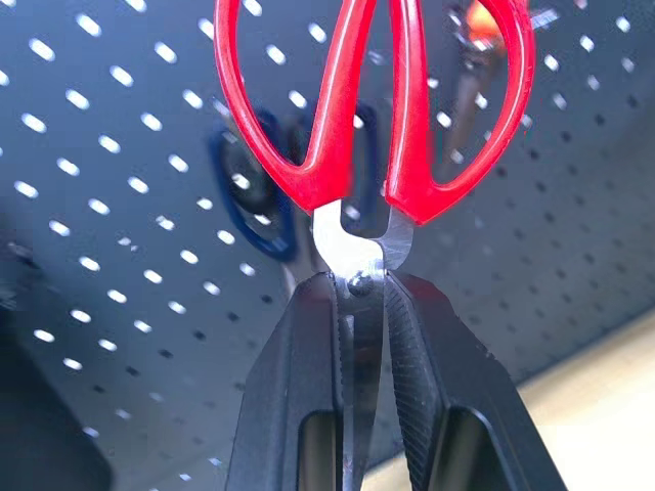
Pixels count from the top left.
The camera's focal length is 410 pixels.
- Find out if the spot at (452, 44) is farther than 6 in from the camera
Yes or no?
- yes
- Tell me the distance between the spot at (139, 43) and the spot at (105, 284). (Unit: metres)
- 0.128 m
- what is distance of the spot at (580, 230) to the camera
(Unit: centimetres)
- 26.7 cm
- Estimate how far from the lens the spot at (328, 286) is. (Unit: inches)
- 3.5 in
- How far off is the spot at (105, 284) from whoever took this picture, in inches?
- 8.8 in
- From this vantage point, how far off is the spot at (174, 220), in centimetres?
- 21.4 cm
